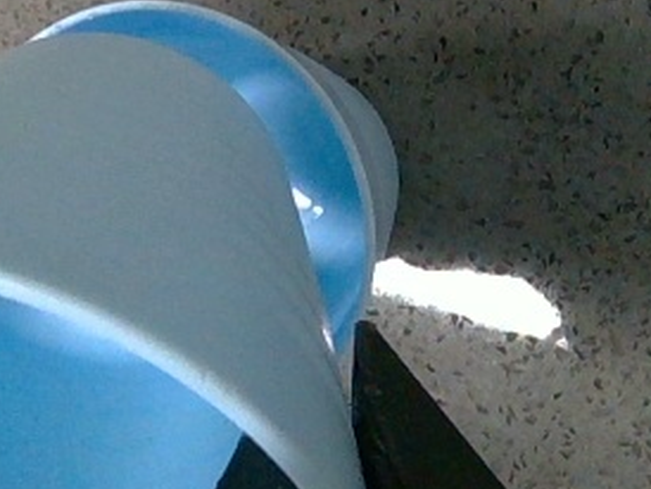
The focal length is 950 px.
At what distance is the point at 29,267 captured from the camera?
6.2 cm

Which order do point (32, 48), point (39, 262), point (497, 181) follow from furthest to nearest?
point (497, 181) → point (32, 48) → point (39, 262)

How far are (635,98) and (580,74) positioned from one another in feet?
0.041

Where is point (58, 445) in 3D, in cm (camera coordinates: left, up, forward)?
(4.0, -3.0, 14.1)

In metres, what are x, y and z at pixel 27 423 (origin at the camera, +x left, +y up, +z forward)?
(0.044, -0.027, 0.141)

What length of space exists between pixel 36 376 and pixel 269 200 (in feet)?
0.173

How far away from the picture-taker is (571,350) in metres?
0.226

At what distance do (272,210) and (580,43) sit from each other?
4.77 inches

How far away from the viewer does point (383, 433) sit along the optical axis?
0.083 meters

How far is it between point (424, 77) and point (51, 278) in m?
0.170

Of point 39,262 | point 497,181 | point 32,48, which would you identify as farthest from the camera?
point 497,181

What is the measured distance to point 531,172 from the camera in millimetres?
220

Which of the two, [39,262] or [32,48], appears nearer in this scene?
[39,262]

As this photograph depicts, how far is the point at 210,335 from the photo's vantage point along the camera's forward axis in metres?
0.069

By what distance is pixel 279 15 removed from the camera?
227 millimetres

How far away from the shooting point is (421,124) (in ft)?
0.735

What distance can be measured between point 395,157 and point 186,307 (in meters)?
0.156

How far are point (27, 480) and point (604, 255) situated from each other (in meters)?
0.139

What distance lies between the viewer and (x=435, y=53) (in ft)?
0.721

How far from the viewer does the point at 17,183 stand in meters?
0.074

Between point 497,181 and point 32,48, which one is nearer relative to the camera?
point 32,48

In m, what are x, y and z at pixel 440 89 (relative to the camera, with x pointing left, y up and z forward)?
(-0.027, 0.036, 0.221)
